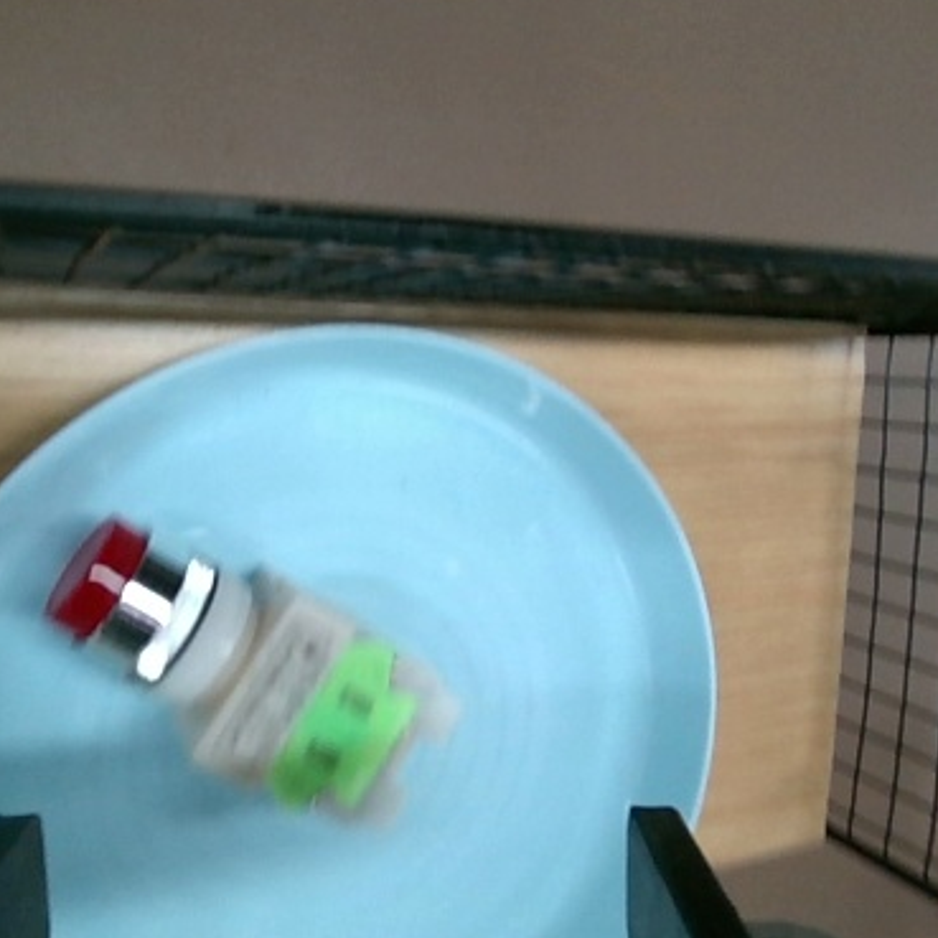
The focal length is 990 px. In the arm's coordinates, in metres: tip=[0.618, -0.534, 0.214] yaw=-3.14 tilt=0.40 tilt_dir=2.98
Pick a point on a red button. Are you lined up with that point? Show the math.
Red button: pixel (240, 664)
Going straight down, the gripper lands at: (282, 745)
Gap right in the picture ≈ -0.006 m
Gap up in the picture ≈ 0.016 m
Picture right, in the arm's axes = (cos(yaw), sin(yaw)) = (cos(-3.14), sin(-3.14)) = (-1.000, -0.002)
Picture up, in the arm's axes = (-sin(yaw), cos(yaw)) = (0.002, -1.000)
Move = gap right × picture right + gap up × picture up = -0.006 × (-1.000, -0.002) + 0.016 × (0.002, -1.000) = (0.006, -0.016) m
New position = tip + move = (0.618, -0.534) + (0.006, -0.016) = (0.624, -0.550) m
Length of the move = √(0.006² + (-0.016)²) = 0.017 m
Lined up (within 0.02 m)? 0.017 < 0.02, so yes
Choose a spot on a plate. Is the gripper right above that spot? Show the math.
Plate: pixel (563, 530)
Going straight down, the gripper lands at: (282, 745)
Gap right in the picture ≈ 0.079 m
Gap up in the picture ≈ 0.032 m
Picture right, in the arm's axes = (cos(yaw), sin(yaw)) = (cos(-3.14), sin(-3.14)) = (-1.000, -0.002)
Picture up, in the arm's axes = (-sin(yaw), cos(yaw)) = (0.002, -1.000)
Move = gap right × picture right + gap up × picture up = 0.079 × (-1.000, -0.002) + 0.032 × (0.002, -1.000) = (-0.079, -0.032) m
New position = tip + move = (0.618, -0.534) + (-0.079, -0.032) = (0.539, -0.566) m
Length of the move = √((-0.079)² + (-0.032)²) = 0.085 m
Lined up (within 0.02 m)? 0.085 ≥ 0.02, so no
